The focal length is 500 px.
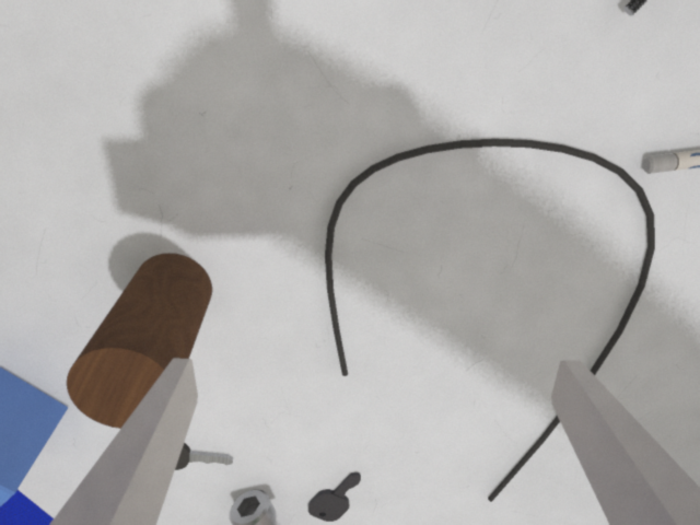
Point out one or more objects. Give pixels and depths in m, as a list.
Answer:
- cylinder [140, 338]: 0.172 m
- key [200, 457]: 0.284 m

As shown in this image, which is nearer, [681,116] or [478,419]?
[681,116]

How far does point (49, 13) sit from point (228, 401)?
19.4 cm

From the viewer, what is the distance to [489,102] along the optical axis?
20.9 centimetres

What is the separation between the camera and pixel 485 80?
0.205 metres

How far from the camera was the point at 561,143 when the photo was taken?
0.219 metres

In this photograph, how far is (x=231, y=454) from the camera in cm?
28.8

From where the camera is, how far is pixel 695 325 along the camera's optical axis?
0.268m

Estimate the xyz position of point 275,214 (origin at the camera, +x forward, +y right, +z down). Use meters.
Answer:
(0.225, -0.034, -0.021)

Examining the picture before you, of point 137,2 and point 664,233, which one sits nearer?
point 137,2

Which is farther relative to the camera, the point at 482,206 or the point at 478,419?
the point at 478,419

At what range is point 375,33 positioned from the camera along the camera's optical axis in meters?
0.194

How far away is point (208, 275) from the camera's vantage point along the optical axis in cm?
23.6

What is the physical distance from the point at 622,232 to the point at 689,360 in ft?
0.323

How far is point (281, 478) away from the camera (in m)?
0.300

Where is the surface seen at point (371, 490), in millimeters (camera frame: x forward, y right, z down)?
(309, 13, 141)

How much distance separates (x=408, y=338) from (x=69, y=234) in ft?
0.552

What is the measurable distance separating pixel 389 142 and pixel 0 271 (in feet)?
0.611
